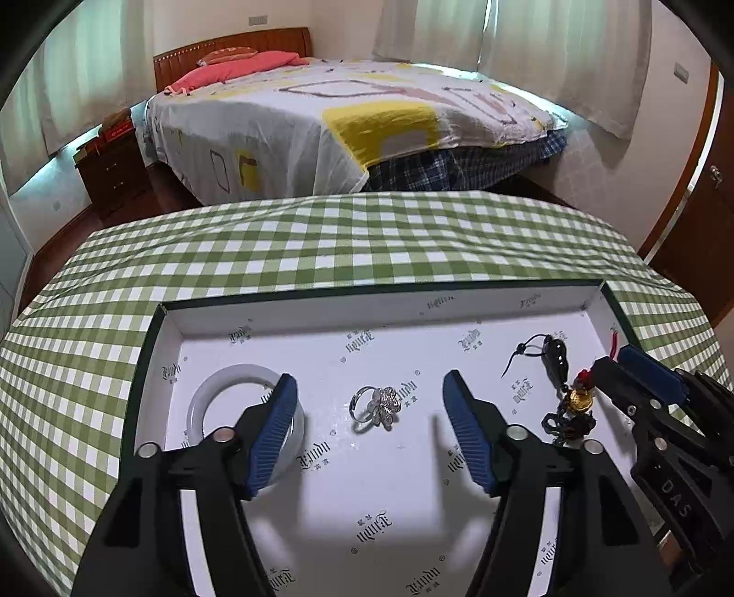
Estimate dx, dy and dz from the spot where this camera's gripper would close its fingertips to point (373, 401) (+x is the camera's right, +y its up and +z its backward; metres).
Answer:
(0.002, -0.017, -0.018)

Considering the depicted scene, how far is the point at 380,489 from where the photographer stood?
12.0 cm

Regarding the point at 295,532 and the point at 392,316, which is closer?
the point at 295,532

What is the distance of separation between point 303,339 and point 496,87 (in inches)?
59.30

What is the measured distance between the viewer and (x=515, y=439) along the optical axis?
0.233 ft

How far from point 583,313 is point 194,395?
297 mm

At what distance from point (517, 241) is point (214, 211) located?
368 mm

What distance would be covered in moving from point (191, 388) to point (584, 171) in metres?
1.73

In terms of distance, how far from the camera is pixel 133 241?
268 mm

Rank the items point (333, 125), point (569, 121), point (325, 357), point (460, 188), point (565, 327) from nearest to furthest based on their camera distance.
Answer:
1. point (325, 357)
2. point (565, 327)
3. point (333, 125)
4. point (460, 188)
5. point (569, 121)

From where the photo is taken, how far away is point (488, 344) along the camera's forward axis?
0.17m

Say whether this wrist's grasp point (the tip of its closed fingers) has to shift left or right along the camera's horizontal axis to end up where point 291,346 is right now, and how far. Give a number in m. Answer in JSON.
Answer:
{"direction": "left", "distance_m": 0.048}

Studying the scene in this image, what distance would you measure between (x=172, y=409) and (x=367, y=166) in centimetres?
36.0

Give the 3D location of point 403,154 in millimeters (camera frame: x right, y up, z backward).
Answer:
(51, 237, -391)

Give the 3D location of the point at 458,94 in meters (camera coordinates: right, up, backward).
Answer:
(0.254, 0.615, -0.615)

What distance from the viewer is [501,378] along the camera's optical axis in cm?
15.9

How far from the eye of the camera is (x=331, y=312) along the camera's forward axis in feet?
0.54

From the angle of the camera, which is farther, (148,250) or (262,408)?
(148,250)

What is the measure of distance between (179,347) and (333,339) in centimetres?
10.8

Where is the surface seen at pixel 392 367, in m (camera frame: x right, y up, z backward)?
(0.013, -0.035, -0.162)

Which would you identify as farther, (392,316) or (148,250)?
(148,250)

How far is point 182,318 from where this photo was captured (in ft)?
0.49

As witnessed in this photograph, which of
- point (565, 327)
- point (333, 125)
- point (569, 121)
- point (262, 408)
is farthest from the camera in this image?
point (569, 121)

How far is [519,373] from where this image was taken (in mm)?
161

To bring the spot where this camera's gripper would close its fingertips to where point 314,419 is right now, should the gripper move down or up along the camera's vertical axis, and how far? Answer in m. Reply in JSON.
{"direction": "down", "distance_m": 0.025}

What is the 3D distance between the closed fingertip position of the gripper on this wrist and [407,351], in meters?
0.04

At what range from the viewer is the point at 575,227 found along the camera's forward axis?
31.7 cm
